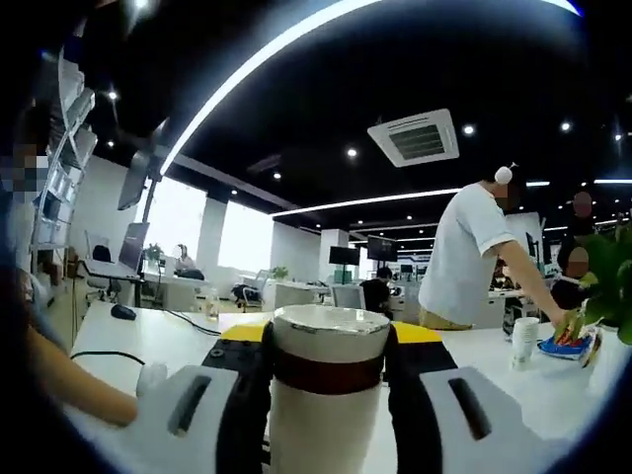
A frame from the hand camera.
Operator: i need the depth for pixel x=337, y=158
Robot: Depth: 3.326 m.
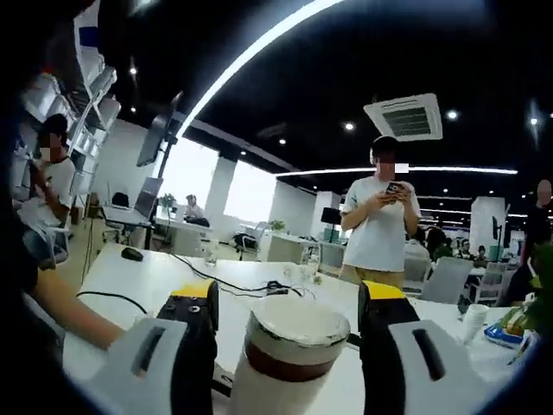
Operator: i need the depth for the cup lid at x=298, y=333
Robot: Depth: 0.072 m.
